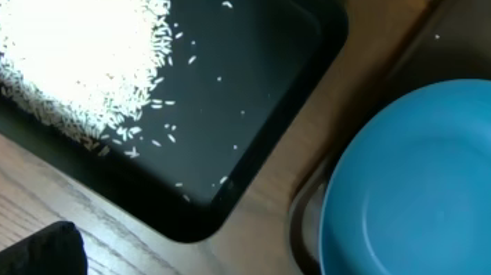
[request] The gripper must shift which way to line up with the black tray at (266, 43), left or right? Format: JSON
[reply] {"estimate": "left"}
[request] How far must the jaws travel forward to reach the level of the black tray at (266, 43)? Measure in inches. Format: JSON
[reply] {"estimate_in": 9.2}
